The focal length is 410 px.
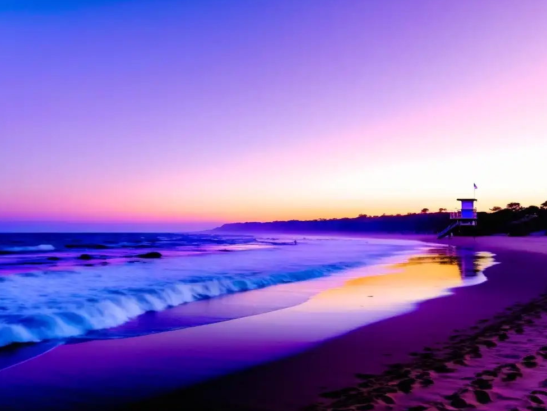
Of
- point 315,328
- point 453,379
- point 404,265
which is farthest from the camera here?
point 404,265

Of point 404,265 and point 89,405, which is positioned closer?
point 89,405

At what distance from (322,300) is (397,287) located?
3.57 meters

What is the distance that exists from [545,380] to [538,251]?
103 ft

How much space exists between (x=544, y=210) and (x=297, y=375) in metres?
88.0

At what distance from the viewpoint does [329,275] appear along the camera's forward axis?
1789cm

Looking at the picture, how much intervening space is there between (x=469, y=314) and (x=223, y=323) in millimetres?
5328

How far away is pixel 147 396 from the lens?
472cm

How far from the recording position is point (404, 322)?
8.35 metres

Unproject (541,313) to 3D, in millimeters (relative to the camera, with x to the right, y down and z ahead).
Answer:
(5545, 2239, 8528)

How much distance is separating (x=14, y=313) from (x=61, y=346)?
3131 mm

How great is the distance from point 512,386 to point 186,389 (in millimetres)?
3680

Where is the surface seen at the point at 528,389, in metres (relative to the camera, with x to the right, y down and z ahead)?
(2.73, 1.97, 4.42)

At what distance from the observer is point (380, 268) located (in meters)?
21.0

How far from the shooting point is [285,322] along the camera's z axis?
8.62 m

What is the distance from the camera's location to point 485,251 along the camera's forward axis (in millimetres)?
35678

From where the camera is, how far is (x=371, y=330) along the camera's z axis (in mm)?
7662

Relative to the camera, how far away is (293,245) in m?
54.5

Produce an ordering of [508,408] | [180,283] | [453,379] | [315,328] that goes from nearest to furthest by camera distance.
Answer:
[508,408] → [453,379] → [315,328] → [180,283]

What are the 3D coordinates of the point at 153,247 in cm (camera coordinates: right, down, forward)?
(-1409, 492, 4839)

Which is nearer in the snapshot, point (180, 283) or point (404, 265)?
point (180, 283)

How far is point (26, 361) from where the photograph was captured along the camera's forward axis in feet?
20.3

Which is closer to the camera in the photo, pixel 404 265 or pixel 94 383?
pixel 94 383
